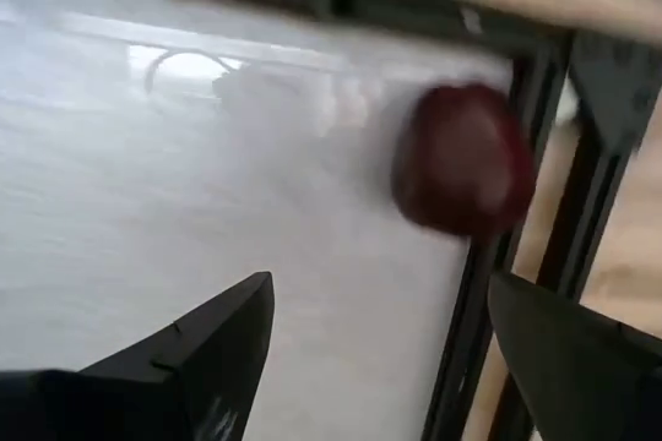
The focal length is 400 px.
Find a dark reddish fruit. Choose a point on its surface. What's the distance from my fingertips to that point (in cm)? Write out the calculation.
Where the fingertips would meet: at (382, 290), depth ≈ 10.9 cm
Dark reddish fruit: at (464, 178), depth ≈ 18.5 cm
Ahead = object depth - fingertip depth = 18.5 - 10.9 = 7.6 cm
Right of the fingertips ≈ 4.5 cm
Down from the fingertips ≈ -3.9 cm
Distance = √(ahead² + right² + down²) = √(7.6² + 4.5² + (-3.9)²) = 9.7 cm
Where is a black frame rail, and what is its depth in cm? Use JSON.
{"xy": [616, 66], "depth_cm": 21.3}
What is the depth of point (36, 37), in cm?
18.1
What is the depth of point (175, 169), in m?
0.209
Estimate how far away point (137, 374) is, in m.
0.056
